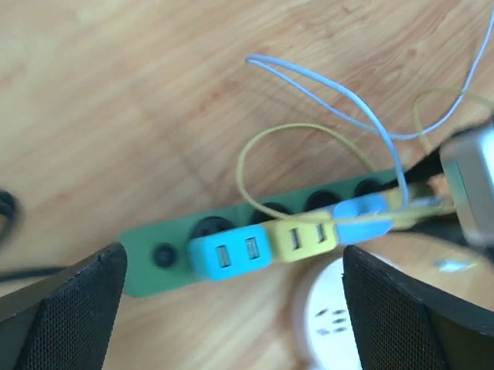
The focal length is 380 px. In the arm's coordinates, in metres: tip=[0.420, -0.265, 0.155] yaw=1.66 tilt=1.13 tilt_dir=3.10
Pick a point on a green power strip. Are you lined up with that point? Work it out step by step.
Green power strip: pixel (146, 280)
Spot straight below the gripper: (199, 274)
Offset right in the picture ~ -0.028 m
Offset up in the picture ~ -0.001 m
Picture right, in the arm's axes = (cos(yaw), sin(yaw)) = (cos(1.66), sin(1.66)) = (-0.089, 0.996)
Picture up, in the arm's axes = (-sin(yaw), cos(yaw)) = (-0.996, -0.089)
Move = offset right * picture right + offset up * picture up = -0.028 * (-0.089, 0.996) + (-0.001) * (-0.996, -0.089) = (0.003, -0.028) m
New position = tip + move = (0.420, -0.265) + (0.003, -0.028) = (0.423, -0.293) m
Distance to move = sqrt(0.003**2 + (-0.028)**2) = 0.028 m
Lined up (within 0.02 m)? 0.028 >= 0.02, so no
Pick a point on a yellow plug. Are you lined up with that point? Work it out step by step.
Yellow plug: pixel (295, 239)
Spot straight below the gripper: (199, 274)
Offset right in the picture ~ 0.056 m
Offset up in the picture ~ 0.022 m
Picture right, in the arm's axes = (cos(yaw), sin(yaw)) = (cos(1.66), sin(1.66)) = (-0.089, 0.996)
Picture up, in the arm's axes = (-sin(yaw), cos(yaw)) = (-0.996, -0.089)
Move = offset right * picture right + offset up * picture up = 0.056 * (-0.089, 0.996) + 0.022 * (-0.996, -0.089) = (-0.027, 0.054) m
New position = tip + move = (0.420, -0.265) + (-0.027, 0.054) = (0.393, -0.211) m
Distance to move = sqrt((-0.027)**2 + 0.054**2) = 0.060 m
Lined up (within 0.02 m)? 0.060 >= 0.02, so no
